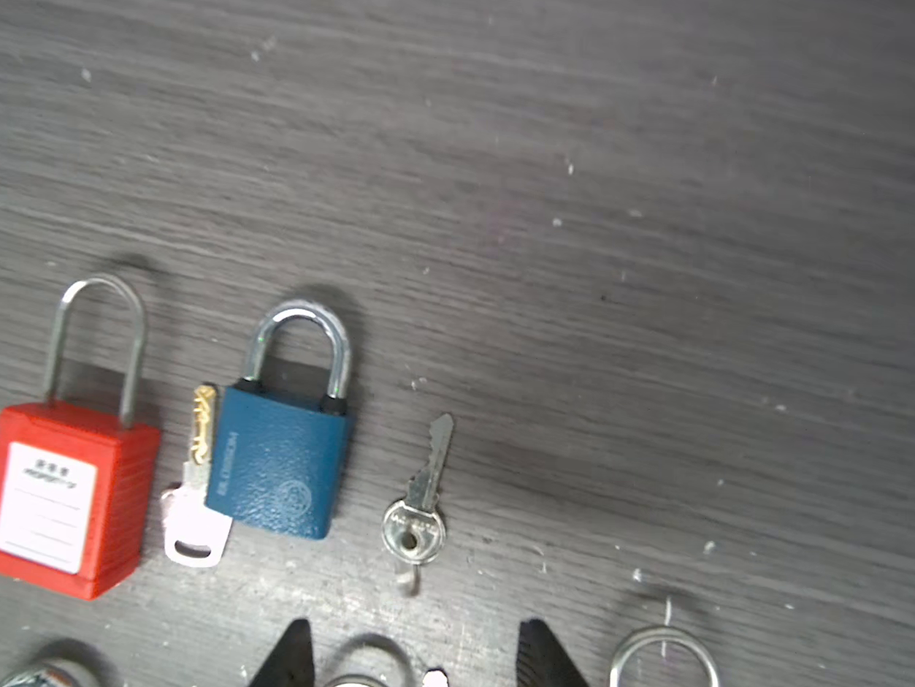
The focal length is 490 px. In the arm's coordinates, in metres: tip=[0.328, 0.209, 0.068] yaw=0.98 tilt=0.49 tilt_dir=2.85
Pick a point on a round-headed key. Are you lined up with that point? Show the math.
Round-headed key: at (413, 520)
Spot straight below the gripper: (442, 540)
Error right in the image ≈ -0.009 m
Error up in the image ≈ 0.006 m
Image right, in the arm's axes = (cos(yaw), sin(yaw)) = (cos(0.98), sin(0.98)) = (0.557, 0.830)
Image up, in the arm's axes = (-sin(yaw), cos(yaw)) = (-0.830, 0.557)
Move = error right × image right + error up × image up = -0.009 × (0.557, 0.830) + 0.006 × (-0.830, 0.557) = (-0.010, -0.004) m
Goal = tip + move = (0.328, 0.209) + (-0.010, -0.004) = (0.318, 0.205) m
Length of the move = √((-0.010)² + (-0.004)²) = 0.011 m
Lined up (within 0.02 m)? 0.011 < 0.02, so yes
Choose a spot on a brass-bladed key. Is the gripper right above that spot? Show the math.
Brass-bladed key: at (198, 481)
Spot straight below the gripper: (442, 540)
Error right in the image ≈ -0.076 m
Error up in the image ≈ 0.015 m
Image right, in the arm's axes = (cos(yaw), sin(yaw)) = (cos(0.98), sin(0.98)) = (0.557, 0.830)
Image up, in the arm's axes = (-sin(yaw), cos(yaw)) = (-0.830, 0.557)
Move = error right × image right + error up × image up = -0.076 × (0.557, 0.830) + 0.015 × (-0.830, 0.557) = (-0.055, -0.055) m
Goal = tip + move = (0.328, 0.209) + (-0.055, -0.055) = (0.273, 0.154) m
Length of the move = √((-0.055)² + (-0.055)²) = 0.078 m
Lined up (within 0.02 m)? 0.078 ≥ 0.02, so no
